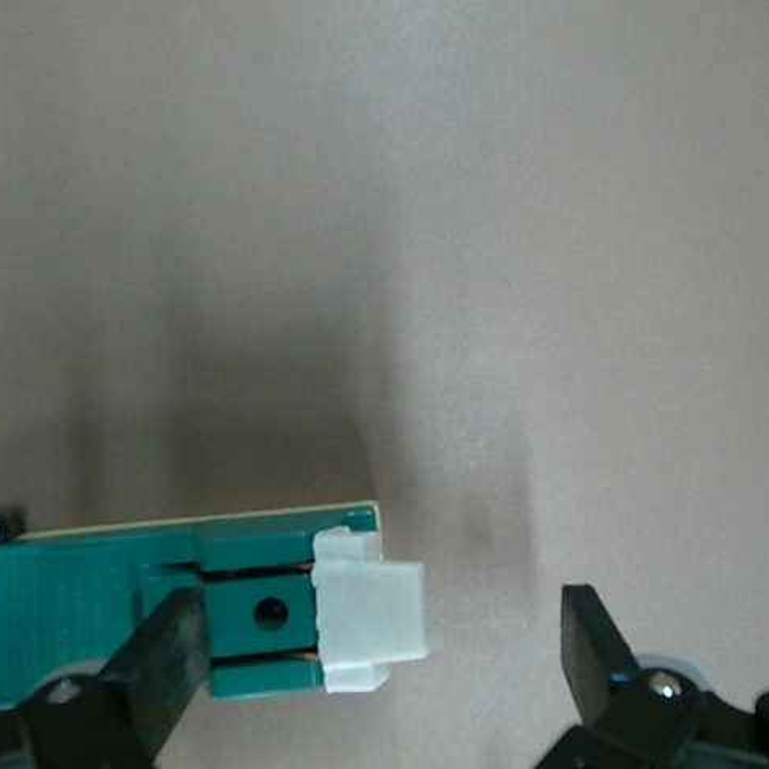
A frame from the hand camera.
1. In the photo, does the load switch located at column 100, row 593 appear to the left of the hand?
yes
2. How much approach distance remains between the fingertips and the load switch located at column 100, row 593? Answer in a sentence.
Ignoring sideways offset, the load switch located at column 100, row 593 is ahead of the fingertips along the gripper's axis by 0.006 metres.
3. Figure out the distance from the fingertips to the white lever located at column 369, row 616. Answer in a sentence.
From the end effector fingertips to the white lever located at column 369, row 616 it is 0.013 metres.
